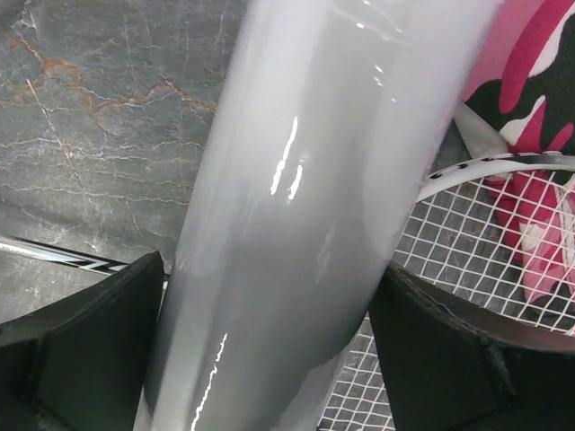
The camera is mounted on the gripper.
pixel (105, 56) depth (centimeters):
17
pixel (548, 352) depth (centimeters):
5
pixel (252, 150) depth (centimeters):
10
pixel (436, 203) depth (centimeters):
20
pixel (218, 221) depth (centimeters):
10
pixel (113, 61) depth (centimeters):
17
